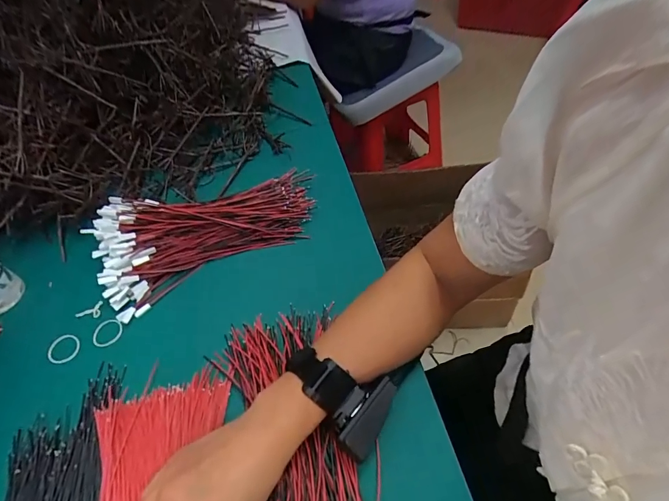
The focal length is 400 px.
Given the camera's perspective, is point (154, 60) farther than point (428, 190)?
No

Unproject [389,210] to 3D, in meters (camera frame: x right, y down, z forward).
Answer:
(0.167, -0.123, 1.208)

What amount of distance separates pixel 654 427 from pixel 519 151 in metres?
0.169

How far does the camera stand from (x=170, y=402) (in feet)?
1.280

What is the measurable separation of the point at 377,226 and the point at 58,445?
3.252 ft

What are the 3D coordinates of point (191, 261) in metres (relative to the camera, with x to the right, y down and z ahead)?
(-0.181, 0.013, 0.501)

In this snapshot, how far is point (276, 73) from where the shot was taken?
763 millimetres

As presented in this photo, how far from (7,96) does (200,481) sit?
0.519 m

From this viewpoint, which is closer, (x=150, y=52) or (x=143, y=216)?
(x=143, y=216)

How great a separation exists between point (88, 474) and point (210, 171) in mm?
411

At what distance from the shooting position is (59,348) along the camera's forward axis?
456mm

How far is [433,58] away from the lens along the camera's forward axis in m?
1.282

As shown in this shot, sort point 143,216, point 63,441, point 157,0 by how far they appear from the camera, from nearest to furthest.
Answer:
point 63,441 → point 143,216 → point 157,0

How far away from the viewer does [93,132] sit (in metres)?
0.537

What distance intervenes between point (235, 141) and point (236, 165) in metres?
0.037

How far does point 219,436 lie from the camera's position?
0.310 metres

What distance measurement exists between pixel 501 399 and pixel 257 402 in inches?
10.86

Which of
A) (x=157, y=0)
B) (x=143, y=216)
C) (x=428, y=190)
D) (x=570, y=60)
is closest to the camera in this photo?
(x=570, y=60)

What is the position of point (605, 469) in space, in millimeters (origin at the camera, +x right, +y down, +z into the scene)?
(155, 126, 227)

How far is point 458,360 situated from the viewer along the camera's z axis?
1.988 ft

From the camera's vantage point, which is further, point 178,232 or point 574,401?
point 178,232

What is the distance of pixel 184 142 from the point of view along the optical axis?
23.79 inches

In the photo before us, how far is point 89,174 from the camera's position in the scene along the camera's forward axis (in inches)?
22.23
